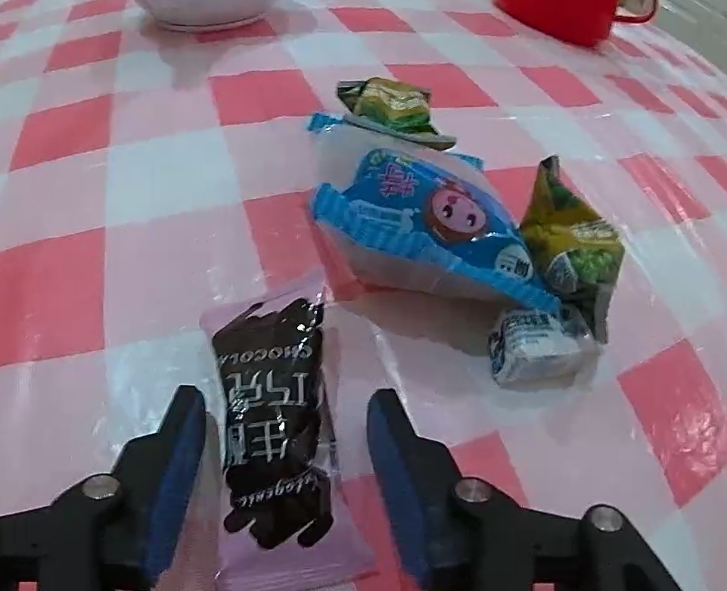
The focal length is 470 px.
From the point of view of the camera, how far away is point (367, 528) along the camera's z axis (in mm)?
110

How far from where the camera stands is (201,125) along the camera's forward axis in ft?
0.666

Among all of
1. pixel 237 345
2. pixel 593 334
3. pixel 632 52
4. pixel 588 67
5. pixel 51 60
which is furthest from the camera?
pixel 632 52

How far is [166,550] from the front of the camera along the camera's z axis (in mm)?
71

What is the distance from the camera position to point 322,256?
16.3cm

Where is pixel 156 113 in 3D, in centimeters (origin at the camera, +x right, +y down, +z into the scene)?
(-10.2, -9.2, 20.6)

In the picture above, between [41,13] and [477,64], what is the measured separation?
396 mm

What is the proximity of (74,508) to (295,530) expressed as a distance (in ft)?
0.172

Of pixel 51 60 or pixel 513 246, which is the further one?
pixel 51 60

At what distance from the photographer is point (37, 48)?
25.2 cm

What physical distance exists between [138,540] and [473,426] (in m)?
0.097

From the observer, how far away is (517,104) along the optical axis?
0.860ft

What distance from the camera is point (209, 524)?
0.341ft

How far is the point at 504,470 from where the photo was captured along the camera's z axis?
0.409ft

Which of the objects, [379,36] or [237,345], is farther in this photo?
[379,36]

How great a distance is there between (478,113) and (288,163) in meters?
0.121

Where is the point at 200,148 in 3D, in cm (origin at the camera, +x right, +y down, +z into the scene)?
(-7.1, -6.6, 19.2)

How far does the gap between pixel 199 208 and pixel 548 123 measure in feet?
0.682

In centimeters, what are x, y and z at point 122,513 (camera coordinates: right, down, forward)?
(-4.1, 3.9, 6.8)

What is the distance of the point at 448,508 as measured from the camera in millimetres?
78

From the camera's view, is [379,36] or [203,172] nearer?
[203,172]

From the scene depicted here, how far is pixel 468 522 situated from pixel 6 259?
0.177 metres

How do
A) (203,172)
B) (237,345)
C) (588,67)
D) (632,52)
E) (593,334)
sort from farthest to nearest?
(632,52) → (588,67) → (203,172) → (593,334) → (237,345)
